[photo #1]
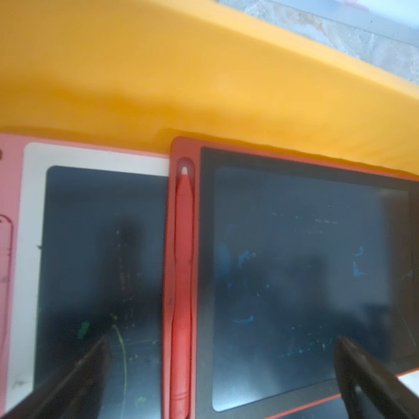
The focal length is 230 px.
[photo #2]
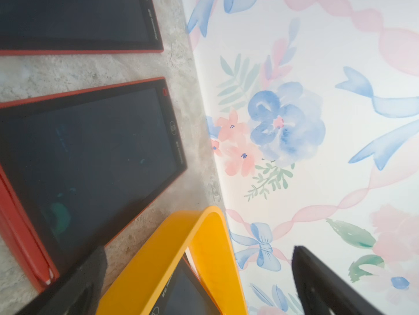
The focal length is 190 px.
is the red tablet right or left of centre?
left
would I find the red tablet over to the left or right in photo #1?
right
